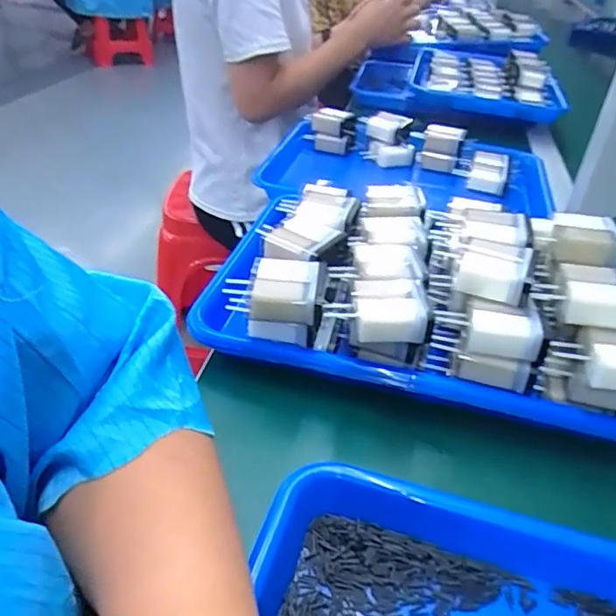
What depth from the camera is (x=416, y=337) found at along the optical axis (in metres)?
0.354

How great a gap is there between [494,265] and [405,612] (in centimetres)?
21.2

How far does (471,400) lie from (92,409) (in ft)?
0.747

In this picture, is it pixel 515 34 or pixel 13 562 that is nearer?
pixel 13 562

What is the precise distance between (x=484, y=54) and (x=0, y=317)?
1.140m

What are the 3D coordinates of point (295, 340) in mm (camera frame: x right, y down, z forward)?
(-9, 23, 388)

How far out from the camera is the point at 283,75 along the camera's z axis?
93.7 cm

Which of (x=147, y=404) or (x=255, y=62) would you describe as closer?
(x=147, y=404)

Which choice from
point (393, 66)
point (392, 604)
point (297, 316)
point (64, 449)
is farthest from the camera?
point (393, 66)

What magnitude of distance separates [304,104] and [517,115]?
1.113 ft

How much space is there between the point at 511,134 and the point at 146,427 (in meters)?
0.839

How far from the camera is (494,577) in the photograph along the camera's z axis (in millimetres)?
291

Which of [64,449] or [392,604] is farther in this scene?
[392,604]

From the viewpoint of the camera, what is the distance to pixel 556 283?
1.220ft

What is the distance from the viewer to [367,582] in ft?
0.927

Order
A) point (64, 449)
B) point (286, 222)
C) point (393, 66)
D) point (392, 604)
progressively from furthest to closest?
point (393, 66), point (286, 222), point (392, 604), point (64, 449)

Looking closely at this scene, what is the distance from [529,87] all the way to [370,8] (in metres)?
0.294

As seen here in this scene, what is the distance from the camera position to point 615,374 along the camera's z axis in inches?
12.91

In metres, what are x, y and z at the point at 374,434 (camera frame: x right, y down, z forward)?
(0.045, 0.085, 0.378)

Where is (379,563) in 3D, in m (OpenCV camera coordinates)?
(0.037, 0.132, 0.288)

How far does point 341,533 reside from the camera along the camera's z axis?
0.301m

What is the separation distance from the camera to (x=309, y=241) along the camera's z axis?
0.413 metres

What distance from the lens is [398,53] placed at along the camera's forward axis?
3.490 feet
